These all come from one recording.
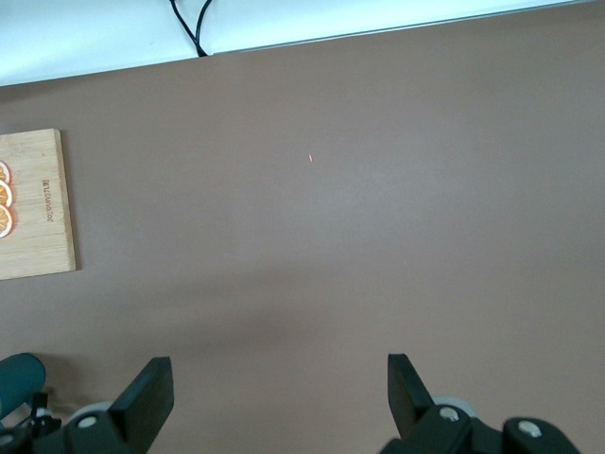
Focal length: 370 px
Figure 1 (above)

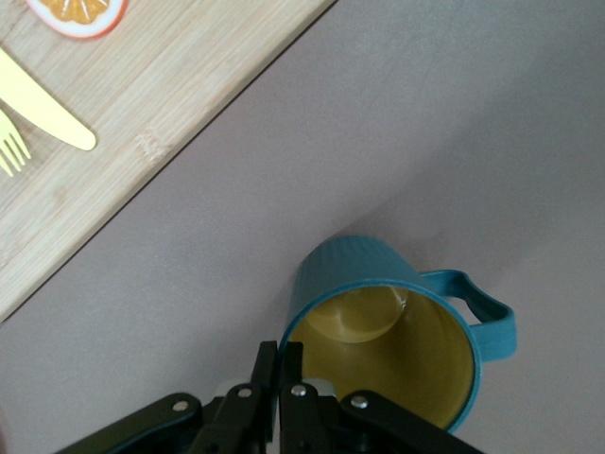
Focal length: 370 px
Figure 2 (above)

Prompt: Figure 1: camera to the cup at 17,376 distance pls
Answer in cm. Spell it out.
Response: Fifty-six centimetres

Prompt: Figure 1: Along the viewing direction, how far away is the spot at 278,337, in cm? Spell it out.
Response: Sixty centimetres

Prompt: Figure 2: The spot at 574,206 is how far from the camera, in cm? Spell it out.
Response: Twenty-two centimetres

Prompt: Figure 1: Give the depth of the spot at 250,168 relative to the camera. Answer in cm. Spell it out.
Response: Sixty centimetres

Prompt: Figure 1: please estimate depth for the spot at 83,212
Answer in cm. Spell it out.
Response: Sixty-one centimetres

